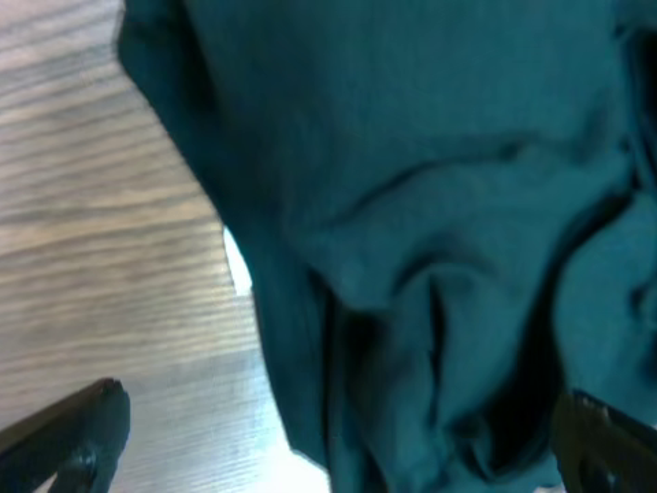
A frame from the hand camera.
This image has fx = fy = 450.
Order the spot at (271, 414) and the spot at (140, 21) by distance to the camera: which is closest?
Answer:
spot at (140, 21)
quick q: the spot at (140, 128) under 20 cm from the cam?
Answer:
Yes.
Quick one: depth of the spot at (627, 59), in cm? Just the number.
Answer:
16.7
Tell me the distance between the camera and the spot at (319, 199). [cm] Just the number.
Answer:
15.5
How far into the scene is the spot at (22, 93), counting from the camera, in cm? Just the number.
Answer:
15.3
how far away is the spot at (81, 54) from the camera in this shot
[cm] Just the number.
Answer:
15.3
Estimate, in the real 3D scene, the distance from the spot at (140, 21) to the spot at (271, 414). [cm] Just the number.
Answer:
16.1
